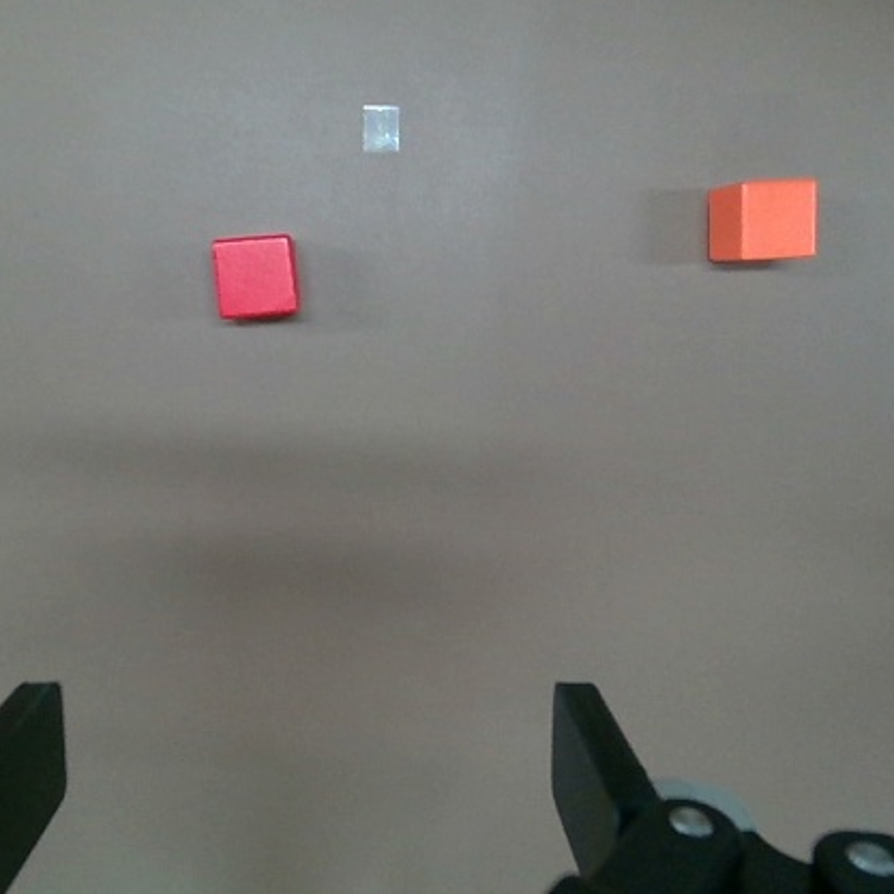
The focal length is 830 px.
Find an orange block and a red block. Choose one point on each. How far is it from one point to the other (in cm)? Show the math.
Orange block: pixel (764, 219), depth ≈ 52.1 cm
Red block: pixel (254, 266), depth ≈ 51.3 cm
Difference across the image ≈ 32.2 cm
Depth difference = 52.1 - 51.3 = 0.8 cm
Distance = √(difference across the image² + depth difference²) = √(32.2² + 0.8²) = 32.2 cm
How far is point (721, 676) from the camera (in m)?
0.616
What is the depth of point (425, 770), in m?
0.615
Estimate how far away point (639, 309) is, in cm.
57.5
